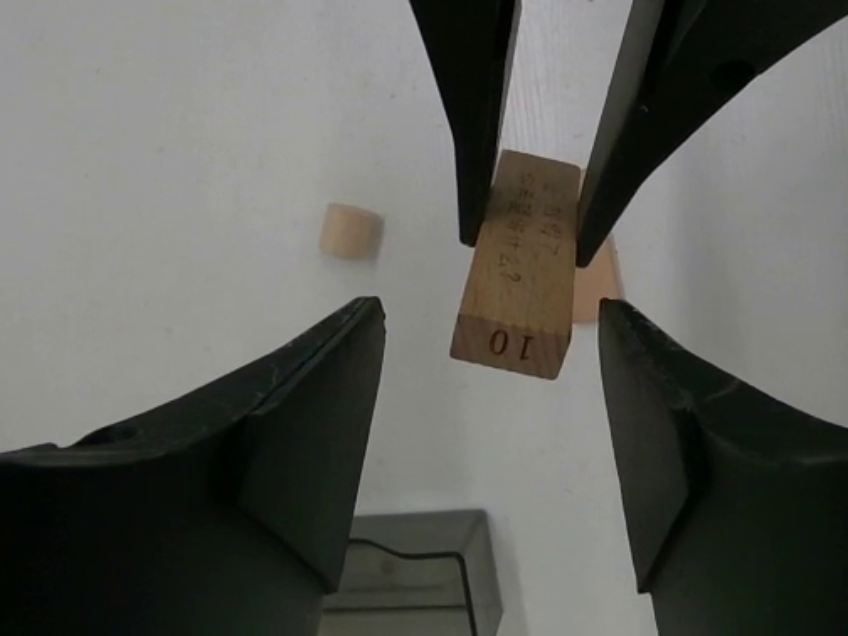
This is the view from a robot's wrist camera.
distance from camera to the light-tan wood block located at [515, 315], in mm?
approximately 144 millimeters
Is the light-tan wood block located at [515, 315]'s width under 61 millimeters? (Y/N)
Y
